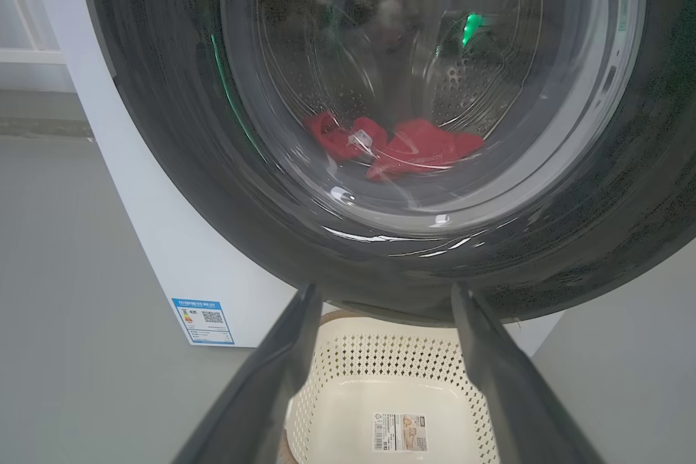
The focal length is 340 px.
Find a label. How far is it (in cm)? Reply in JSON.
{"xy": [400, 427], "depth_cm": 49.7}
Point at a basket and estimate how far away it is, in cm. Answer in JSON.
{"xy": [387, 367], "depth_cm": 55.4}
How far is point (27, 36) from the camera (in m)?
0.75
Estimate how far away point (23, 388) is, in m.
0.42
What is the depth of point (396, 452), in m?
0.47
